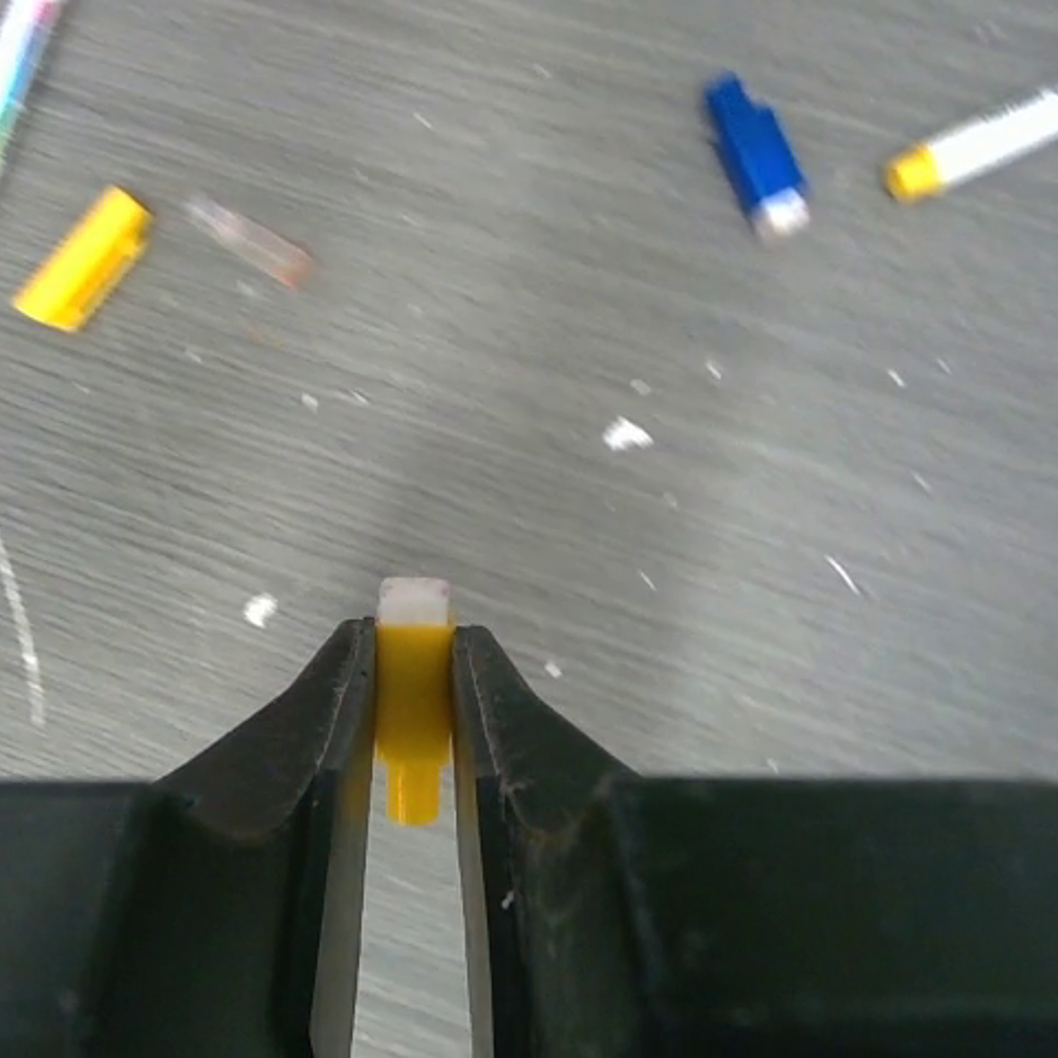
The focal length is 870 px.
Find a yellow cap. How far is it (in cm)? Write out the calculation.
Position in the image: (82, 270)
Endpoints: (40, 320), (138, 206)
Size in pixels = sqrt((138 - 40)^2 + (320 - 206)^2) = 150 px
True size ≈ 3.9 cm
Depth = focal length * true size / size in pixels = 870 * 3.9 / 150 = 22.6 cm
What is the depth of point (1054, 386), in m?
0.210
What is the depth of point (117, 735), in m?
0.239
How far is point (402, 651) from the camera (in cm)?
13.7
